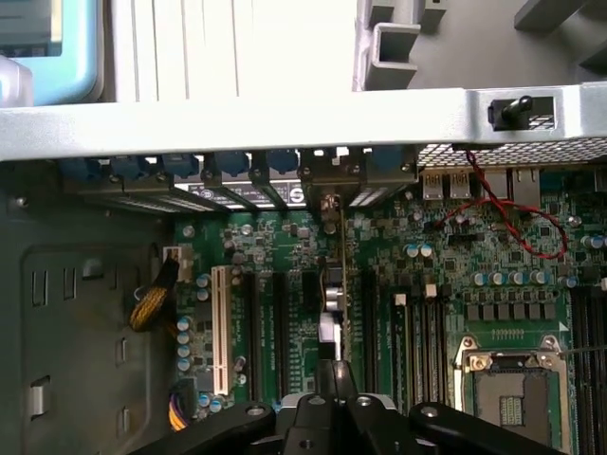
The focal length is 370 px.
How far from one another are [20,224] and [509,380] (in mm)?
292

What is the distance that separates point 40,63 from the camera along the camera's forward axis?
0.252m

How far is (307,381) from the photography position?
10.25 inches

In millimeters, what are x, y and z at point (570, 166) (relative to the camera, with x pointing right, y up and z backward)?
(169, 41, -233)

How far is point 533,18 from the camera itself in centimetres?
26.3

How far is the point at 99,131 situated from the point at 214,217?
153 mm

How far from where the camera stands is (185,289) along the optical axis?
0.265 meters

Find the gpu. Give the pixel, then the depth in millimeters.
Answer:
[343, 284], 189 millimeters

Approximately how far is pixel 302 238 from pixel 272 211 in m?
0.028

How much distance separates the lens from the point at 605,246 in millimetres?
254

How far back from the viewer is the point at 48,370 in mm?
150

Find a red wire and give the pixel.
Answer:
(513, 222)

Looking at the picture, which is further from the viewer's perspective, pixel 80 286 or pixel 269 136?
pixel 80 286

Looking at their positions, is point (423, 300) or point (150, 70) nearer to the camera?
point (423, 300)

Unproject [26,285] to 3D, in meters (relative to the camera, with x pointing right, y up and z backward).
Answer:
(-0.105, -0.020, -0.140)

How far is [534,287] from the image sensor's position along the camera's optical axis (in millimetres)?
257

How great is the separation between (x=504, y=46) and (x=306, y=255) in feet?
0.703

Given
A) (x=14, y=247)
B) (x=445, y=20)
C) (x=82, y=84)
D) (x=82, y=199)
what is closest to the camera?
(x=14, y=247)

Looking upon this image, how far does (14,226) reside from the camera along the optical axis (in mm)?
135
